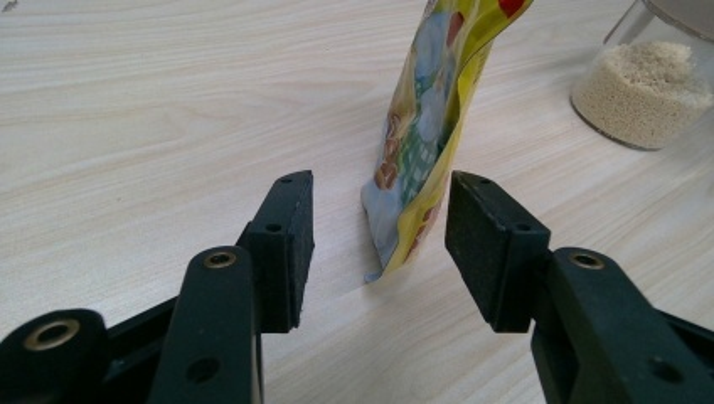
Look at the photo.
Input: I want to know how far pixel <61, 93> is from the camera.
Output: Close to 19.4 cm.
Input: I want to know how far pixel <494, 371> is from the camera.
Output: Close to 14.5 cm.
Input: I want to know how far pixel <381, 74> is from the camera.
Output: Close to 25.9 cm.
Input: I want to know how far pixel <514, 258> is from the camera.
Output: Close to 7.7 cm.
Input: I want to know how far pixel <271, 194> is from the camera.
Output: Close to 9.6 cm.
